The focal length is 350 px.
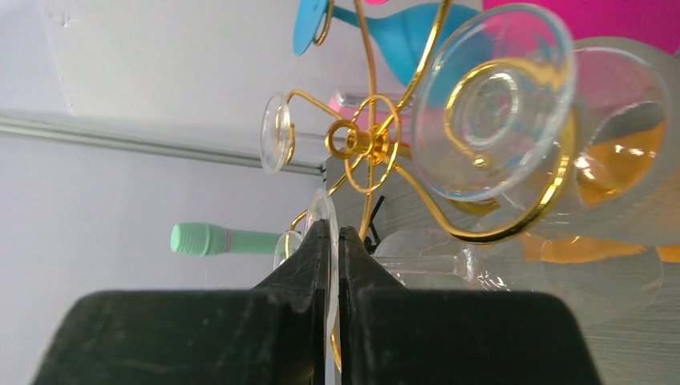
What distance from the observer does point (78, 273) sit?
708mm

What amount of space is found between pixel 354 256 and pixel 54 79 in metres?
0.749

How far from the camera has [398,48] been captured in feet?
0.867

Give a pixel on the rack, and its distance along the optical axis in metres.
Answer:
(362,143), 0.196 metres

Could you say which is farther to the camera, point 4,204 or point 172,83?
point 4,204

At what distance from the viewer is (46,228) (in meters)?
0.702

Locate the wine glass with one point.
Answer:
(321,210)

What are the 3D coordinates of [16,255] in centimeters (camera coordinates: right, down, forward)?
(-63.4, 12.1, 66.9)

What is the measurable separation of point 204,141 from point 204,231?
47.5 centimetres

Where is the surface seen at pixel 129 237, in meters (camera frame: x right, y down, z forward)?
(-0.476, 0.097, 0.770)

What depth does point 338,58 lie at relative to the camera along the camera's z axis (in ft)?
1.937

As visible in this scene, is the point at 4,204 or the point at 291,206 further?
the point at 291,206

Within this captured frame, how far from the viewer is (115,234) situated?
75.7 cm

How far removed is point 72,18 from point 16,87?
10.05 inches

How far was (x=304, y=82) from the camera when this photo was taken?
0.652 m

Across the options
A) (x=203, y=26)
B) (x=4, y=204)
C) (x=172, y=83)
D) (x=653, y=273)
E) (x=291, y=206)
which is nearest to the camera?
(x=653, y=273)

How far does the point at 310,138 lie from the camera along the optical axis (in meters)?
0.873

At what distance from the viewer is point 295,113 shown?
755 mm

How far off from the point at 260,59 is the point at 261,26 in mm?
75
